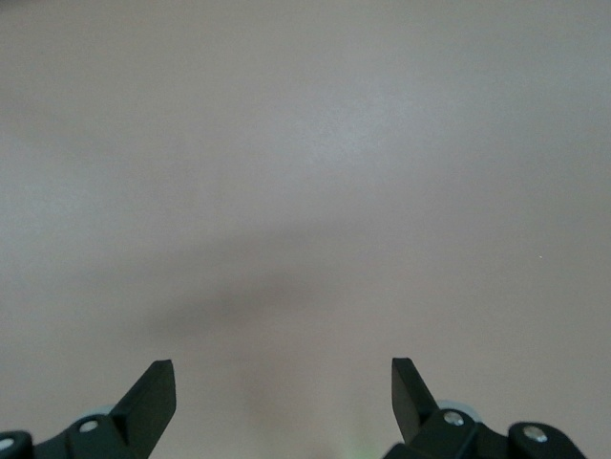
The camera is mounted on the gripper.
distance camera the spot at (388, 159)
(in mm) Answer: 620 mm or so.
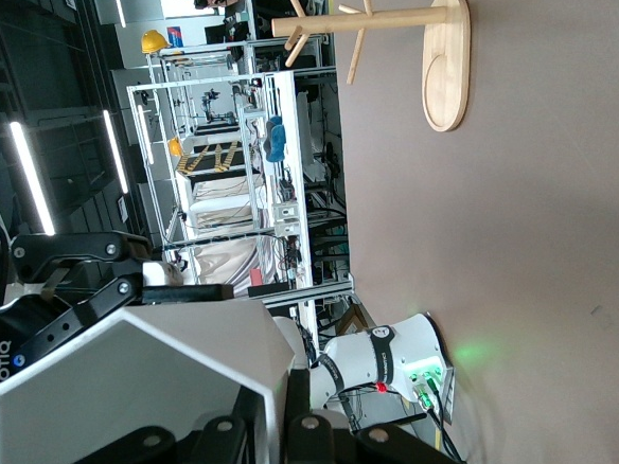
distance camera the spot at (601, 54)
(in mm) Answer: 433 mm or so.
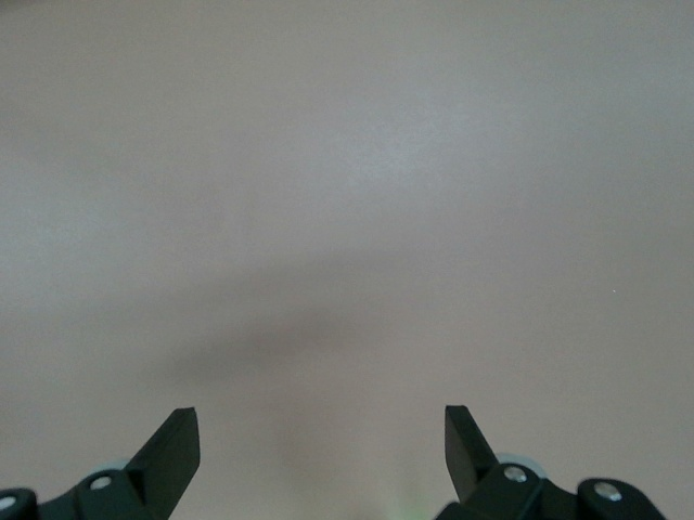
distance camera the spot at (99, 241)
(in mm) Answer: 637 mm or so.
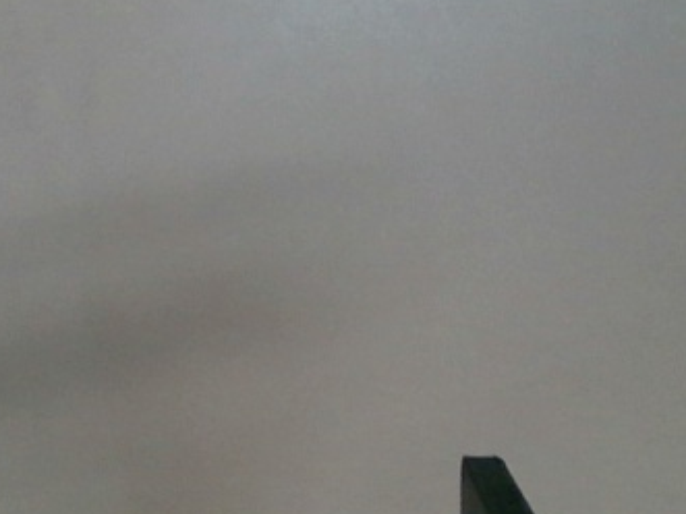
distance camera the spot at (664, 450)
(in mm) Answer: 715 mm or so.
